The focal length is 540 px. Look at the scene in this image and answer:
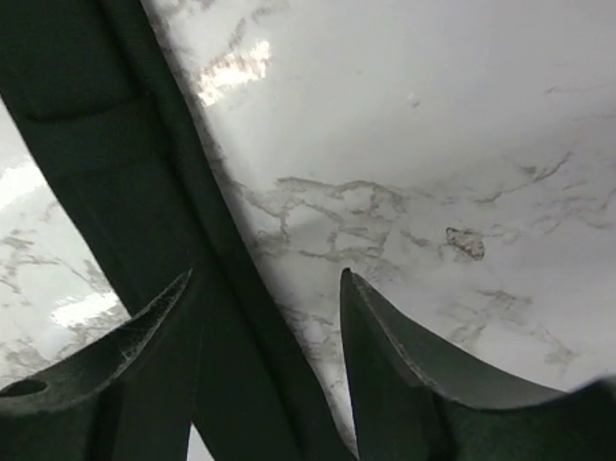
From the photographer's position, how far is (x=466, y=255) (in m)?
0.15

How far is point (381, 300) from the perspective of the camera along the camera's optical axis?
0.407 ft

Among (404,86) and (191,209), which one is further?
(191,209)

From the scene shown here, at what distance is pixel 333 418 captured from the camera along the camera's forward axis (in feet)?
0.65

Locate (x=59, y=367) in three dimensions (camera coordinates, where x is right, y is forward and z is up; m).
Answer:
(-0.041, 0.085, -0.022)

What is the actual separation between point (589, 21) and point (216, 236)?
4.16 inches

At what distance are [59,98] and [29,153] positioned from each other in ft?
0.09

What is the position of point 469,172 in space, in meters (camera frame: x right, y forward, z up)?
(0.040, 0.134, 0.014)

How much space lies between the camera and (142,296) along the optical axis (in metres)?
0.17

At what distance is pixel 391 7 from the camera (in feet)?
0.38

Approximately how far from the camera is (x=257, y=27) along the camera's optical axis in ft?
0.40

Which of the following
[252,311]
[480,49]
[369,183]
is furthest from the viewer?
[252,311]

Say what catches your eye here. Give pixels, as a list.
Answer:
- tie (75, 78)

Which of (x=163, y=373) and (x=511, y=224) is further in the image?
(x=511, y=224)

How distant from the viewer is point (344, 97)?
128 mm

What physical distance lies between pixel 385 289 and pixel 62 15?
114 millimetres

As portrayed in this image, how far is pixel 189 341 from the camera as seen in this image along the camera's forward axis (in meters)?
0.13

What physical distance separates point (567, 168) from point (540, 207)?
12 millimetres
